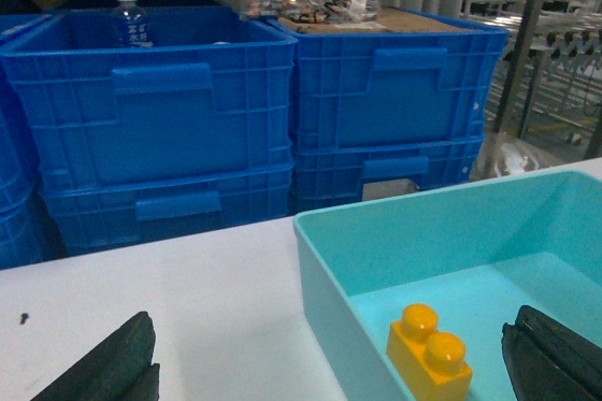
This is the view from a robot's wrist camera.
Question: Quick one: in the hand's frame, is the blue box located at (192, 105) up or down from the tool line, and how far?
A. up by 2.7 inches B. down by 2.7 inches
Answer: B

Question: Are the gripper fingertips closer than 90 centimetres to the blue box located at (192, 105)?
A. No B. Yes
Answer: B

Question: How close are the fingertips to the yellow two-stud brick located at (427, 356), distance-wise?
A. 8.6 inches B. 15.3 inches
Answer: A

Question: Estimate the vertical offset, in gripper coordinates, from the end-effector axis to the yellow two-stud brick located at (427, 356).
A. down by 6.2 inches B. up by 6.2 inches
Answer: A

